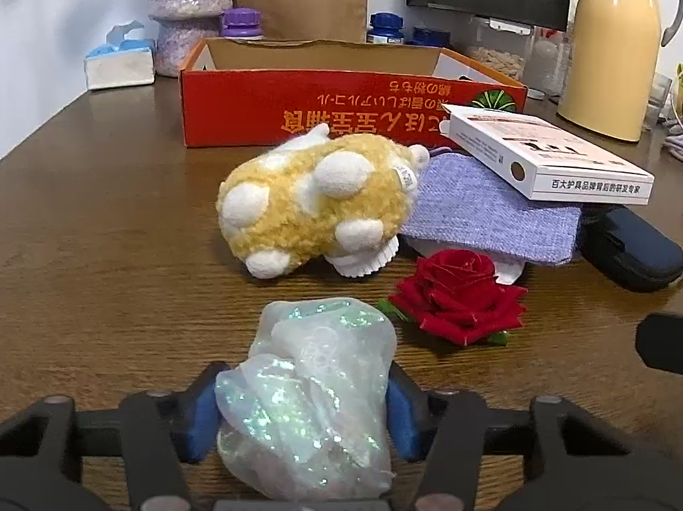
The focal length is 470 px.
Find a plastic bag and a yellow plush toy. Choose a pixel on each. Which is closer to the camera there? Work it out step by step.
Plastic bag: at (301, 430), depth ≈ 11.0 cm
Yellow plush toy: at (315, 196), depth ≈ 20.3 cm
Depths: 11.0 < 20.3
Answer: plastic bag
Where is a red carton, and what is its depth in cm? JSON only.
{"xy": [246, 94], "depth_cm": 37.2}
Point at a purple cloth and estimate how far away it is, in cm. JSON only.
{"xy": [465, 204], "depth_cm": 25.2}
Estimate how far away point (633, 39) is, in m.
0.463
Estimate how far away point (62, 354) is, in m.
0.189
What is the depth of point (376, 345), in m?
0.129
